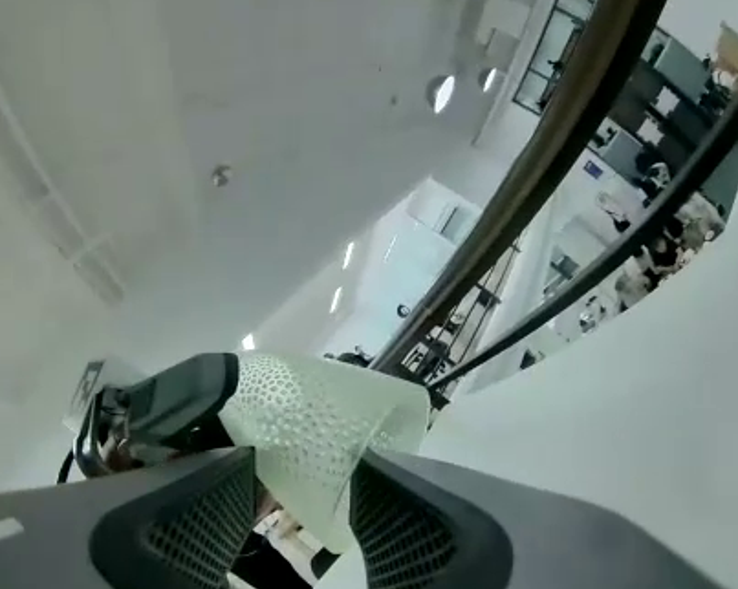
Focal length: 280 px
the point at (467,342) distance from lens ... 342.3 cm.
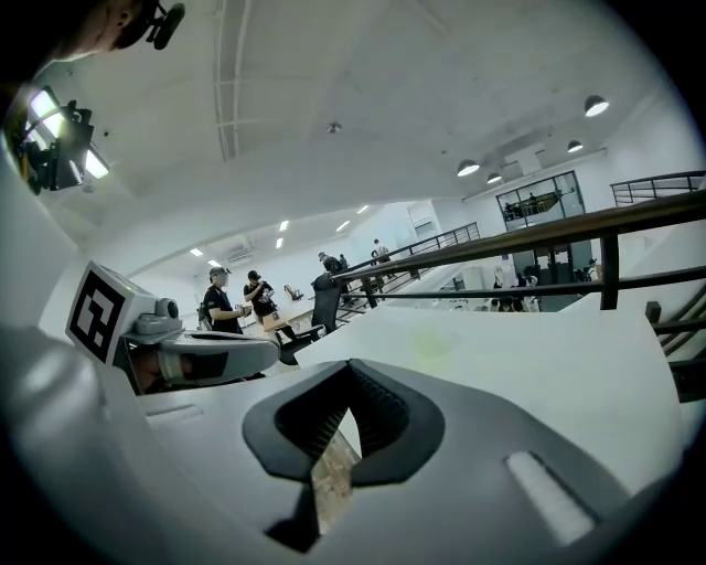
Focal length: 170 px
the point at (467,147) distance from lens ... 319.4 cm.
